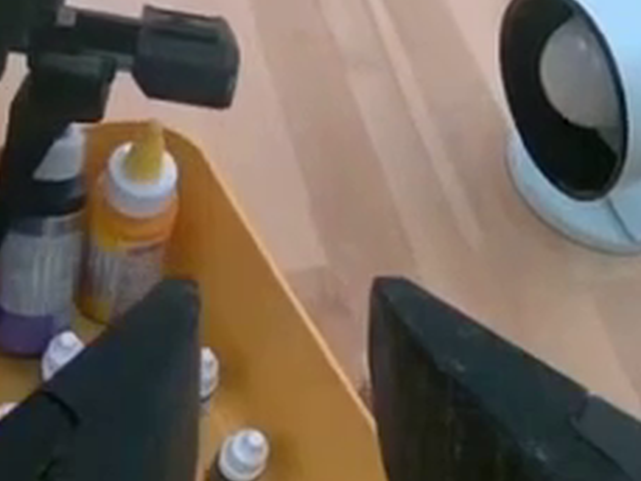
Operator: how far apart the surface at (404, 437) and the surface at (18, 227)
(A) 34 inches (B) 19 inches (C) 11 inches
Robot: C
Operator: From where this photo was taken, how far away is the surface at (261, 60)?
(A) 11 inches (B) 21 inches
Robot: B
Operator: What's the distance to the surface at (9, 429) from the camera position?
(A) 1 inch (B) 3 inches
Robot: B
